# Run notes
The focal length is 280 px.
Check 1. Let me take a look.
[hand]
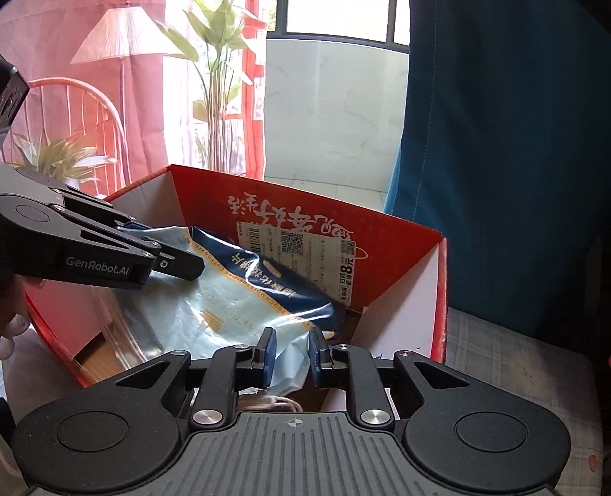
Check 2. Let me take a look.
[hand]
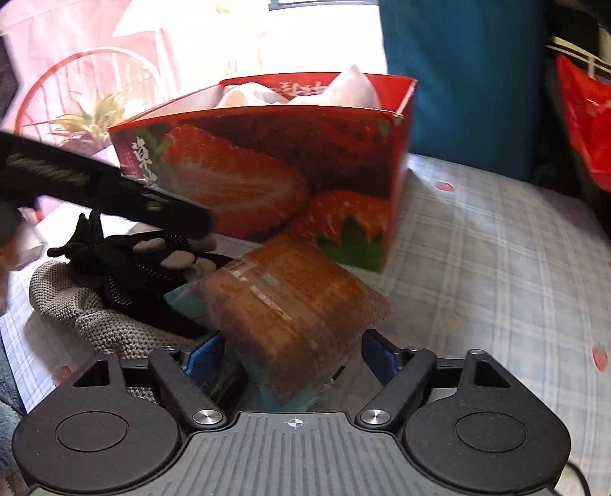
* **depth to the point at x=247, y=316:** 13.1cm.
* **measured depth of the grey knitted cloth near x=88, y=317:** 17.7cm.
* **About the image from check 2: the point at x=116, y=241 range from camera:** 23.6cm.
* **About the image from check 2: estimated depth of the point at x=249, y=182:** 22.0cm.
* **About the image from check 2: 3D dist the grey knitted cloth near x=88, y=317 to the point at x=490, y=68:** 54.9cm.
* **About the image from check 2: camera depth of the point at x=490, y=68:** 25.3cm.
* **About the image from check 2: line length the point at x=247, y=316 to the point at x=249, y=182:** 12.8cm.
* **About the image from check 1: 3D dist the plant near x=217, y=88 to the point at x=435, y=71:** 62.1cm.
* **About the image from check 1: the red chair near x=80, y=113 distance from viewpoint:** 37.6cm.
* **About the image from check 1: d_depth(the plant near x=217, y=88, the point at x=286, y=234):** 36.7cm.
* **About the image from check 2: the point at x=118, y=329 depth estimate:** 17.3cm.
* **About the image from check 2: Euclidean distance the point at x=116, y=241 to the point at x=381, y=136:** 24.2cm.
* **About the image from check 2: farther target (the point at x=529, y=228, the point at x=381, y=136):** The point at x=529, y=228.
